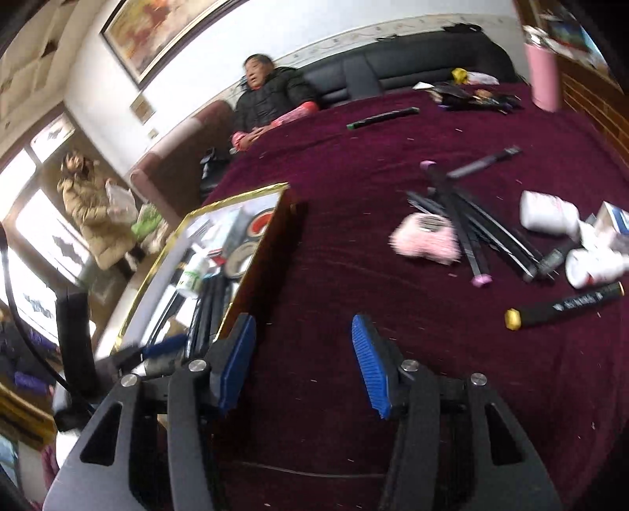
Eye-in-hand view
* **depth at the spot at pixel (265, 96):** 1078mm.
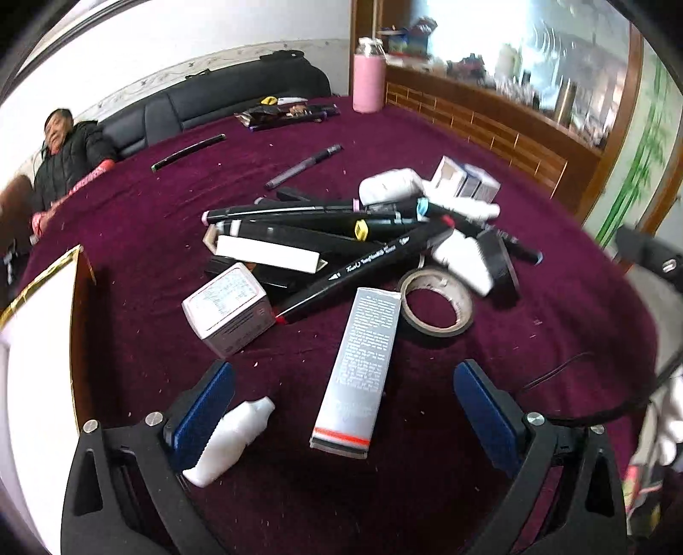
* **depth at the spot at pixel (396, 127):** 429mm.
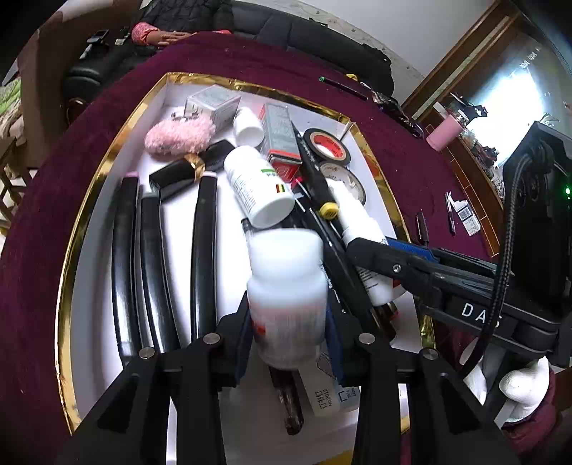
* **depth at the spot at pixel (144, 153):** 142mm.
